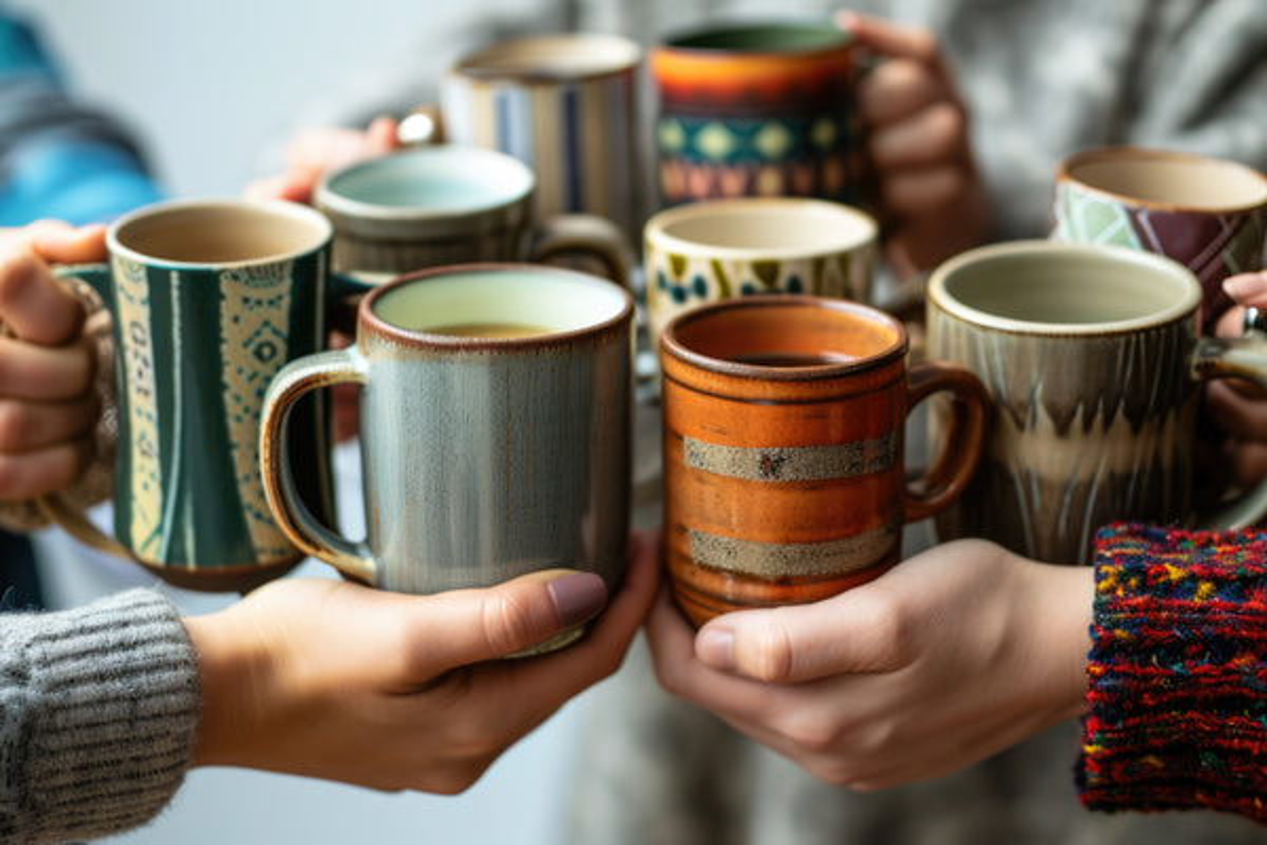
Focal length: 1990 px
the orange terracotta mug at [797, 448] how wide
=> Somewhere near 3.7 in.
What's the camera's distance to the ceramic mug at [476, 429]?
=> It's roughly 23.8 in from the lens.
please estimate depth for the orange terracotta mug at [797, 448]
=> Somewhere near 23.9 in.
